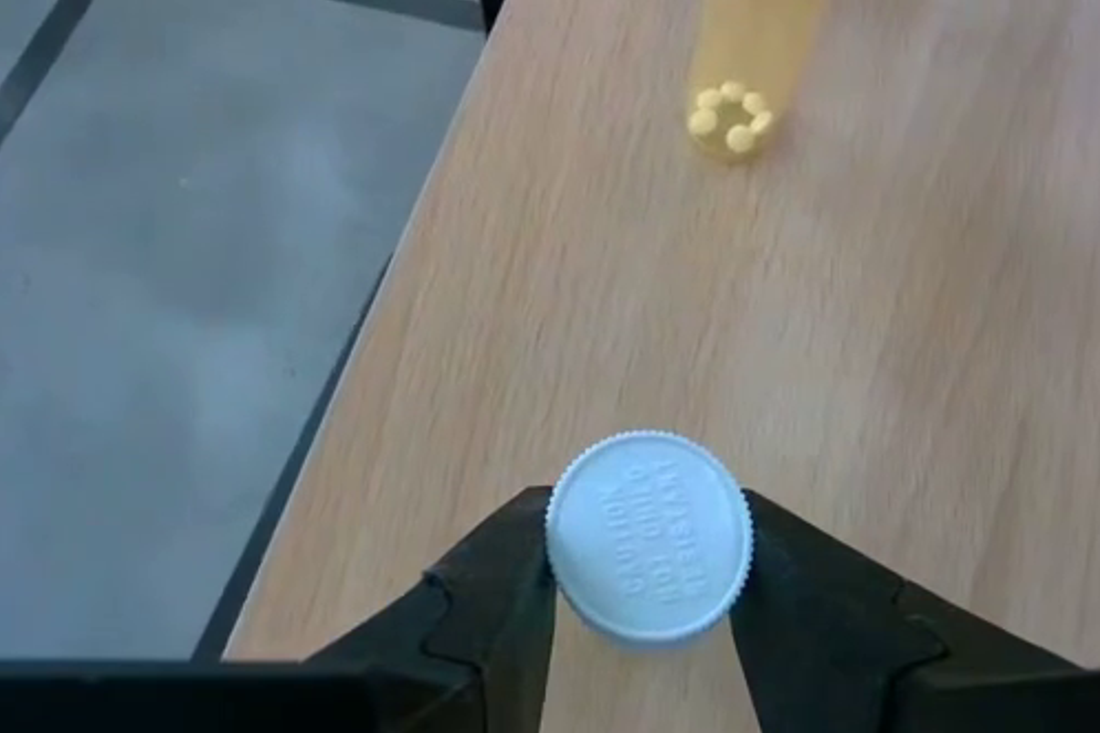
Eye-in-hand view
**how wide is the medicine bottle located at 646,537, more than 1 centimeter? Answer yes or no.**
yes

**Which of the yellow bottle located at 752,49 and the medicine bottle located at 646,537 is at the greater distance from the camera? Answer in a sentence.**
Of the yellow bottle located at 752,49 and the medicine bottle located at 646,537, the camera is farther from the yellow bottle.

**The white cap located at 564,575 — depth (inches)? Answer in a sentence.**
The distance between the lens and the white cap located at 564,575 is 3.3 inches.

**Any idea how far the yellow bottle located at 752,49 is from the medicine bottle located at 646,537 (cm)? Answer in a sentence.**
A straight line from the yellow bottle located at 752,49 to the medicine bottle located at 646,537 would be 11.6 centimeters long.

